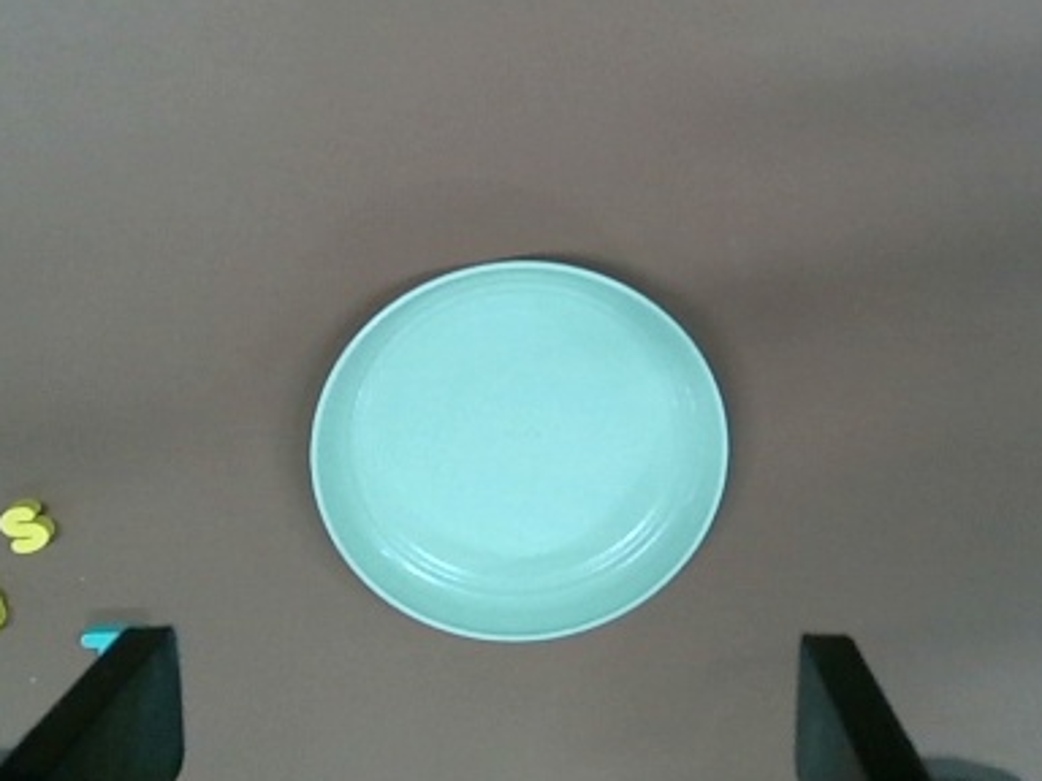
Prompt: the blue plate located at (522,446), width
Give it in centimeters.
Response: The blue plate located at (522,446): about 19.7 cm.

